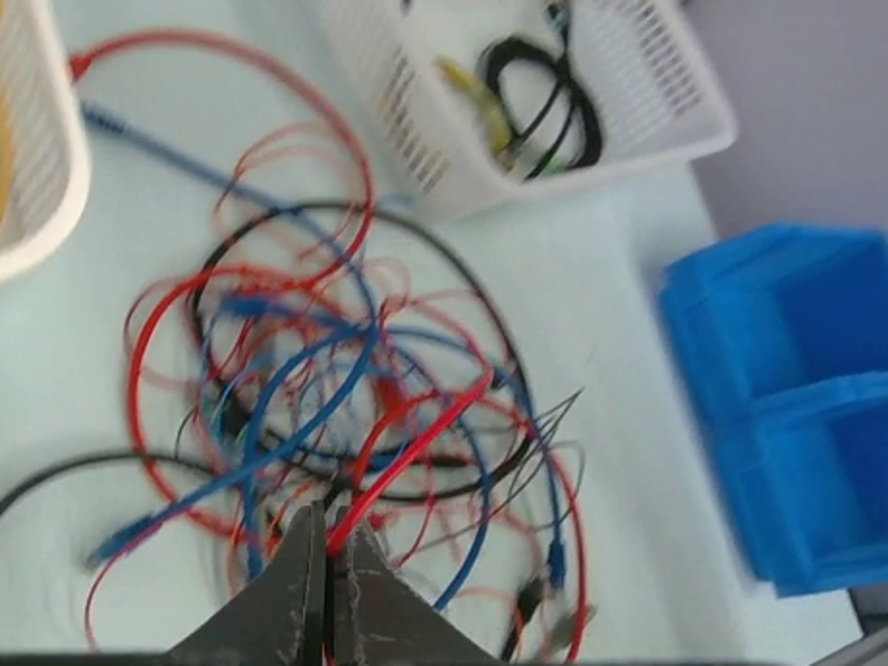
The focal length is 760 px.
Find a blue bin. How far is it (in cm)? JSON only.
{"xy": [802, 346], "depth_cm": 80.1}
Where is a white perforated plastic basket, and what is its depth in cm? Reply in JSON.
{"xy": [638, 60], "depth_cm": 69.7}
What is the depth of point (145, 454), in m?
0.417
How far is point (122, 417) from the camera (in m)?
0.425
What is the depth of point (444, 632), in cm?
8.5
